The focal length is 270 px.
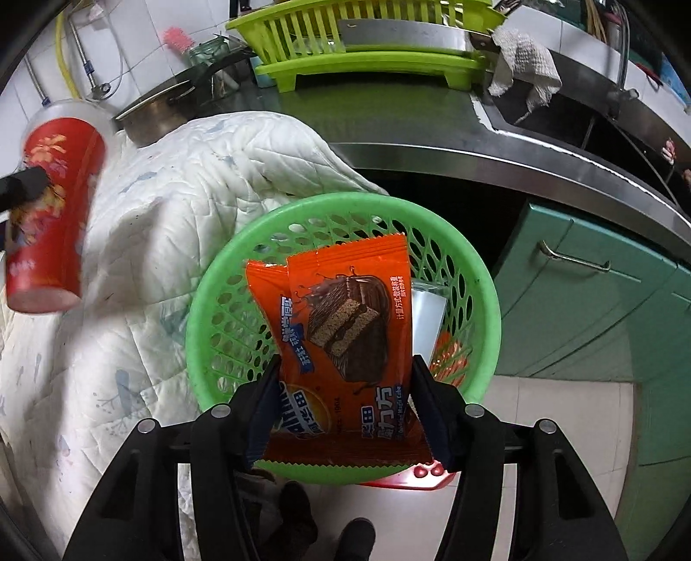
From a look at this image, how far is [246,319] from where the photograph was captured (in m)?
0.292

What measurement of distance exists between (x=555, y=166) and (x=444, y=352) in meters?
0.231

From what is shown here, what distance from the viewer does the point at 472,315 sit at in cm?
20.4

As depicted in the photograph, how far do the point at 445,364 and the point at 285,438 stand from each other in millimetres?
186

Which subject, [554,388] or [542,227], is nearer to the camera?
[542,227]

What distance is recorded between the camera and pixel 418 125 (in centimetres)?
23.1

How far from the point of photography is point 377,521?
60.5cm

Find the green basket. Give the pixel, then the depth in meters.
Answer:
(207, 298), 0.235 meters

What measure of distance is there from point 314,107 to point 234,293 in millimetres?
263

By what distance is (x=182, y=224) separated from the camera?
0.203 meters

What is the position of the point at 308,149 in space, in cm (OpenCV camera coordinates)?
(-3.5, -14.2, 23.3)

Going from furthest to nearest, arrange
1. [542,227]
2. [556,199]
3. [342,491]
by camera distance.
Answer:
1. [342,491]
2. [542,227]
3. [556,199]

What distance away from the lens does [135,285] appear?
0.551ft

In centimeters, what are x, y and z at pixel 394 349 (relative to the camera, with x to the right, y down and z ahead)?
(2.1, 2.3, 10.6)

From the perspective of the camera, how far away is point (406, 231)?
268 mm

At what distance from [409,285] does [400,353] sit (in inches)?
1.19

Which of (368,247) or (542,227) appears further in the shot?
(542,227)

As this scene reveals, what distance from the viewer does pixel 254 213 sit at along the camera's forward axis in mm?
282
